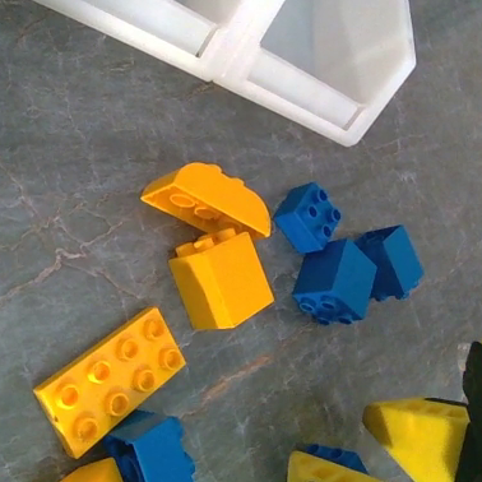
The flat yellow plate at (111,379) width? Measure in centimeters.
3.3cm.
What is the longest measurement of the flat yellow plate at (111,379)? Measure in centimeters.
6.4cm.
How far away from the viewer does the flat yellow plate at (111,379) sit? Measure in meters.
0.214m.
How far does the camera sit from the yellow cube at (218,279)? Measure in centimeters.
23.7cm.
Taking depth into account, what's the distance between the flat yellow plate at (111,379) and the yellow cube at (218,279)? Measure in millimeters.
64mm.
